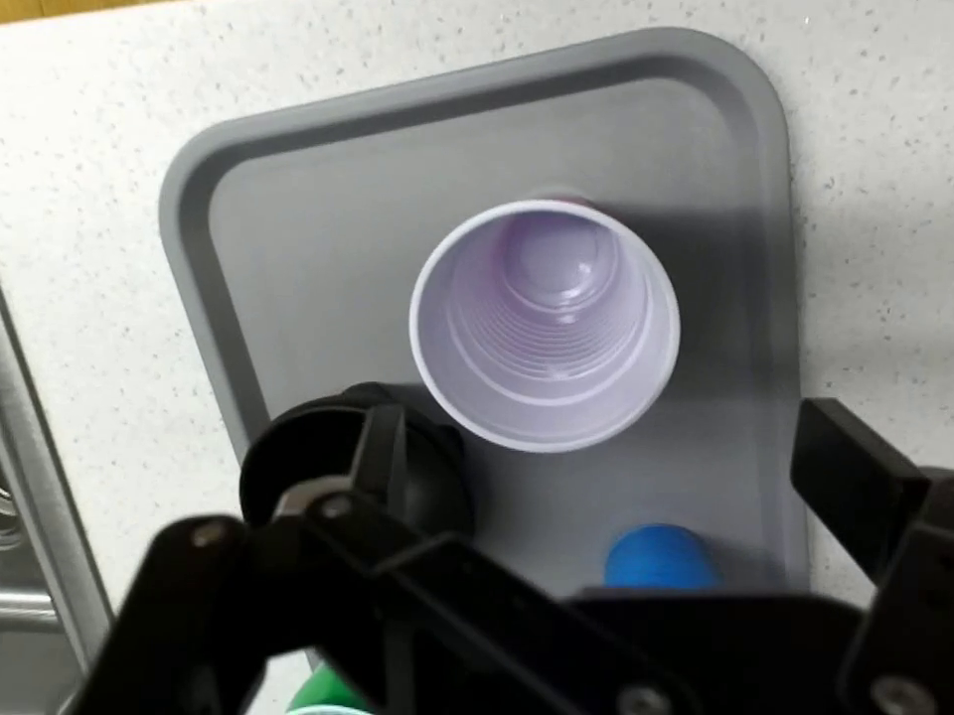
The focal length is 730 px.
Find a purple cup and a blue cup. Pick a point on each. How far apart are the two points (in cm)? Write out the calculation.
Purple cup: pixel (543, 309), depth ≈ 37.1 cm
Blue cup: pixel (658, 557), depth ≈ 37.7 cm
Gap across the image ≈ 14.2 cm
Depth gap = 37.7 - 37.1 = 0.6 cm
Total distance = √(gap across the image² + depth gap²) = √(14.2² + 0.6²) = 14.2 cm
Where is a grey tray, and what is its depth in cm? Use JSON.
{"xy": [318, 192], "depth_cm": 36.9}
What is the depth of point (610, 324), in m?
0.323
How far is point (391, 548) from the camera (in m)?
0.098
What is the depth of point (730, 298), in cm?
35.4
